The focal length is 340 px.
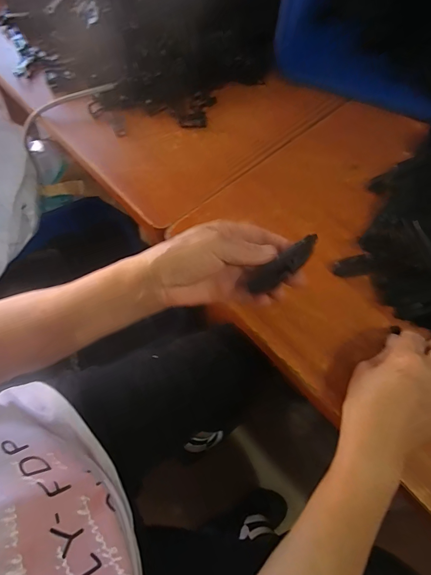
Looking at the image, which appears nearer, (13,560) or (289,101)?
(13,560)

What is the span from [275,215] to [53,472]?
0.357m

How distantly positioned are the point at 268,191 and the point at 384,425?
30.9 centimetres

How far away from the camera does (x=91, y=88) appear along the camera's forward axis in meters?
0.505

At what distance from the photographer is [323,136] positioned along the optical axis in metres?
0.495

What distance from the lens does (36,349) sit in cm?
32.8

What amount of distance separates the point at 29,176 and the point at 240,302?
59.0 centimetres

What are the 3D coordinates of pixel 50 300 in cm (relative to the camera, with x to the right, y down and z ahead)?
(-15.9, 1.3, 32.6)

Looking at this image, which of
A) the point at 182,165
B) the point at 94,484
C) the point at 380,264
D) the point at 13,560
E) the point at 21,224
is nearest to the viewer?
the point at 13,560

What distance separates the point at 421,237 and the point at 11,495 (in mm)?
458

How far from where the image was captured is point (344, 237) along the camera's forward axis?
16.18 inches

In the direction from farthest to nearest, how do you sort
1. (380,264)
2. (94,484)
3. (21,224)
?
(21,224), (380,264), (94,484)

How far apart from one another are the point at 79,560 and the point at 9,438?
10.4 centimetres

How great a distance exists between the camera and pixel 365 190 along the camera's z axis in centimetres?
44.3

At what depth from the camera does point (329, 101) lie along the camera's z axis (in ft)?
1.760

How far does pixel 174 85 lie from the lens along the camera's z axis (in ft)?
1.663

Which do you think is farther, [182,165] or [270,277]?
[182,165]

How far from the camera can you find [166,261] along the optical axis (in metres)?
0.291

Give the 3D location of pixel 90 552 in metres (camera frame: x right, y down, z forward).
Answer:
(-0.093, 0.198, 0.243)

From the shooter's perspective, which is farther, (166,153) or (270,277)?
(166,153)

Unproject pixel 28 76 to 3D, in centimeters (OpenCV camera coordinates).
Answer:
(-29.0, -32.7, 54.3)

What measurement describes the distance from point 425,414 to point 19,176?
0.763 meters

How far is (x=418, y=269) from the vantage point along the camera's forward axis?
37.9cm
